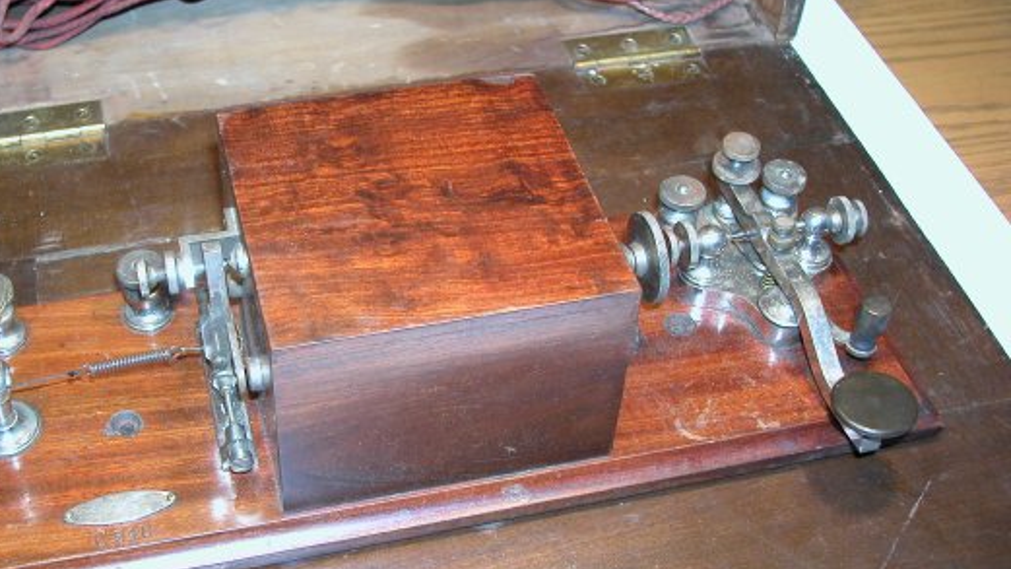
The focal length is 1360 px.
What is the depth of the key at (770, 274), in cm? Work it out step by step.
Endpoints: (632, 214), (919, 418)
True size ≈ 12.6 cm
Size in pixels = √((919 - 632)² + (418 - 214)²) = 352 px
Distance = focal length · true size / size in pixels = 1360 · 12.6 / 352 = 48.7 cm
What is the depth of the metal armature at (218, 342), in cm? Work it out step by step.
Endpoints: (179, 237), (236, 473)
True size ≈ 8.3 cm
Size in pixels = √((236 - 179)² + (473 - 237)²) = 243 px
Distance = focal length · true size / size in pixels = 1360 · 8.3 / 243 = 46.5 cm
